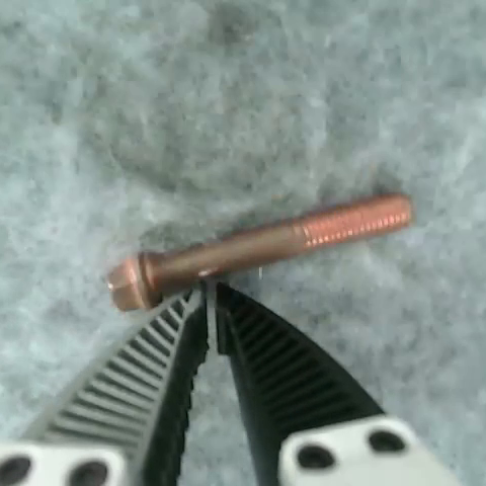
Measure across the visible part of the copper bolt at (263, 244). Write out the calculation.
True size ≈ 8.5 cm
Opposite edges: (110, 291), (409, 201)
Size in the image = √((409 - 110)² + (291 - 201)²) = 312 px
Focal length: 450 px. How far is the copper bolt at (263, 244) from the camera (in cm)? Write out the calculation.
Distance = focal length × true size / size in the image = 450 × 8.5 / 312 = 12.3 cm
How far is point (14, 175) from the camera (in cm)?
11.8
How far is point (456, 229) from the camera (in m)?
0.127
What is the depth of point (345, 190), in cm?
12.5
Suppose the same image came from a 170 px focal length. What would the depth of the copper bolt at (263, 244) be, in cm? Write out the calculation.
Distance = focal length × true size / size in the image = 170 × 8.5 / 312 = 4.6 cm
